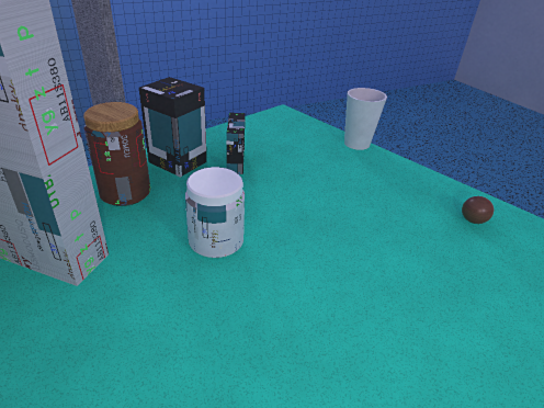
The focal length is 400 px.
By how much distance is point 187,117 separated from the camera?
2.021 feet

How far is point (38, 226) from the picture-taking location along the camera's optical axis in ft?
1.353

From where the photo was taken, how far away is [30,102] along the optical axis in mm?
334

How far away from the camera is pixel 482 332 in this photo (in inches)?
17.48

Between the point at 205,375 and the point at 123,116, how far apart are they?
1.107 ft

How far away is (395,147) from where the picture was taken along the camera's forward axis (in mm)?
2836

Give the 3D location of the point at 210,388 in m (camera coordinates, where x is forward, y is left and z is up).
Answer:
(0.367, 0.057, -0.170)

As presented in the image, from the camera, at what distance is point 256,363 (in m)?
0.392

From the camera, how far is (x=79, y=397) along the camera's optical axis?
34.9 centimetres

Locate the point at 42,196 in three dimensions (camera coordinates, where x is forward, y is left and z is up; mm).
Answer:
(383, 226, 7)

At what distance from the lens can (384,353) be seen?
0.413 meters

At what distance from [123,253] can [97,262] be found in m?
0.035

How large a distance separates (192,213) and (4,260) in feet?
0.799

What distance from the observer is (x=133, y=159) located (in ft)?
1.789

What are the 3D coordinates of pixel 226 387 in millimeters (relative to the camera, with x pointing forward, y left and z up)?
(369, 42, -169)

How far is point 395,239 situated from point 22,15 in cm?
48.6

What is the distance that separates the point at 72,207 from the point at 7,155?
81 mm
